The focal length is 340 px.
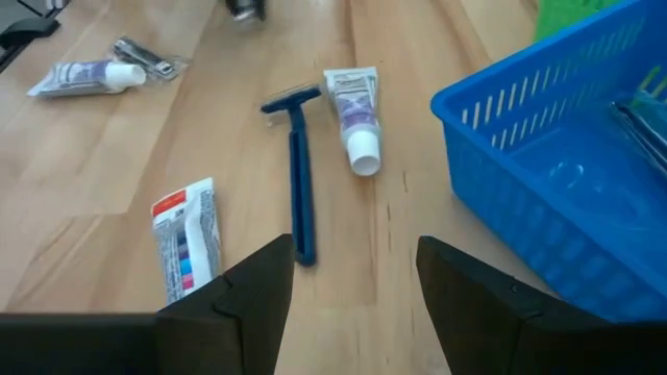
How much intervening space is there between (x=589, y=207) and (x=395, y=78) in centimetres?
13.7

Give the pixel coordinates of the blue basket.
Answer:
[564,188]

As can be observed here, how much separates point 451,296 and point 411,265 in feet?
0.24

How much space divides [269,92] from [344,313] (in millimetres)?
164

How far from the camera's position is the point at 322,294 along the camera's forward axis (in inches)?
5.93

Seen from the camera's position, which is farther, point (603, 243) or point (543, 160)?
point (543, 160)

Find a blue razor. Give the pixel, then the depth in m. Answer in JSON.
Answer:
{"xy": [300, 178], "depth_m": 0.184}

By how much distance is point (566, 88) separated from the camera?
6.86 inches

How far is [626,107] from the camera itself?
184mm

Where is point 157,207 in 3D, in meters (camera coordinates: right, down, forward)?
(-0.094, 0.010, 0.183)

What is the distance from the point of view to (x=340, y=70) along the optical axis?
234 mm

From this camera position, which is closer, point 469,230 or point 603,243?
point 603,243

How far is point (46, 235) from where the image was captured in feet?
0.63

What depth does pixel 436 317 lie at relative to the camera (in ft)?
0.30

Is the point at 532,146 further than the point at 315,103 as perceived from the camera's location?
No

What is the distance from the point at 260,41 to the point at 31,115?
19.2 centimetres

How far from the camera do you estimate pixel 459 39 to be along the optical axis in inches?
9.86

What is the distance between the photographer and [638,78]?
0.607 feet

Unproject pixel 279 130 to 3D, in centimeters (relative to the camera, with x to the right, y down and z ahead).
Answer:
(-3.3, -3.7, 21.7)
